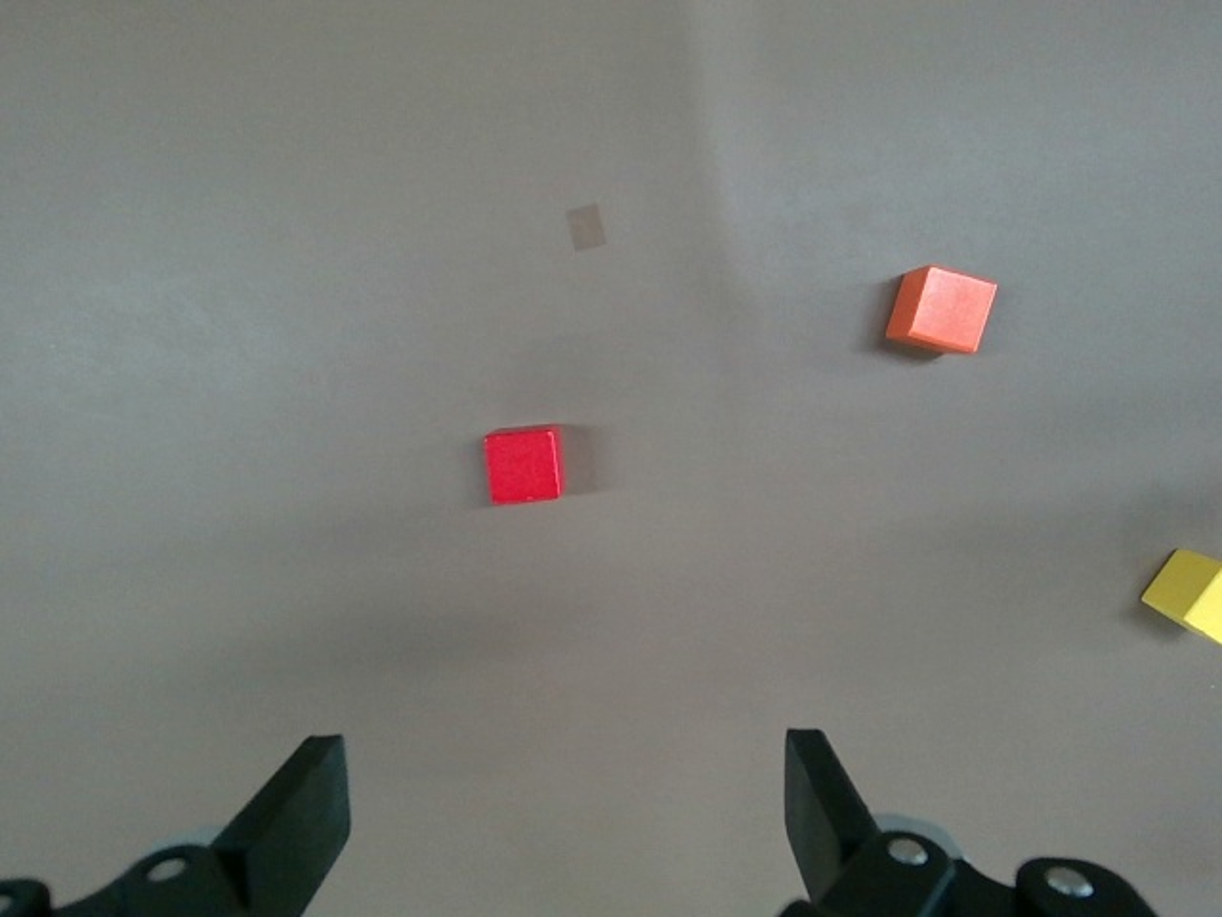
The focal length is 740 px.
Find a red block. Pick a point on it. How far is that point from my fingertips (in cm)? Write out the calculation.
Where the fingertips would meet: at (570, 746), depth ≈ 16.4 cm
Red block: at (524, 457), depth ≈ 51.1 cm
Ahead = object depth − fingertip depth = 51.1 − 16.4 = 34.7 cm
Right of the fingertips ≈ -5.4 cm
Down from the fingertips ≈ -6.9 cm
Straight-line distance = √(ahead² + right² + down²) = √(34.7² + (-5.4)² + (-6.9)²) = 35.8 cm
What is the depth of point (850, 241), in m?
0.53
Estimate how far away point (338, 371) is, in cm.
55.2
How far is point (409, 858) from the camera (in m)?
0.61
